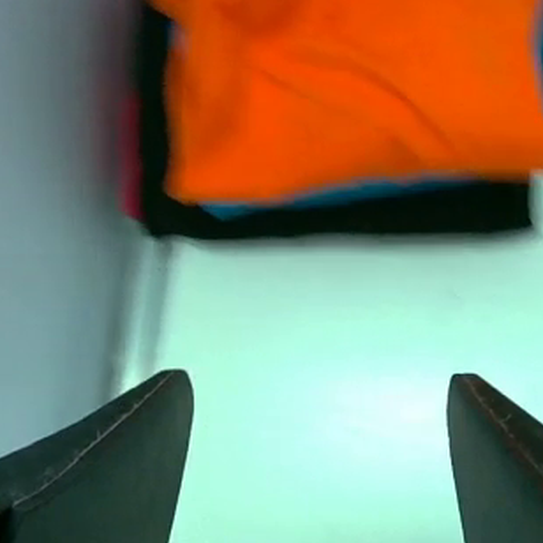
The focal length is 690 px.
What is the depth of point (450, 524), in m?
0.424
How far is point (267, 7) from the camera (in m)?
0.437
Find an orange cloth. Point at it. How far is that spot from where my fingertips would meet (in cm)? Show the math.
Where the fingertips would meet: pixel (318, 385), depth: about 14.9 cm
Orange cloth: pixel (357, 14), depth: about 43.6 cm
Ahead = object depth - fingertip depth = 43.6 - 14.9 = 28.7 cm
Right of the fingertips: about 1.4 cm
Down from the fingertips: about -20.3 cm
Total distance = sqrt(ahead^2 + right^2 + down^2) = sqrt(28.7^2 + 1.4^2 + (-20.3)^2) = 35.2 cm
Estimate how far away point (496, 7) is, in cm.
43.1
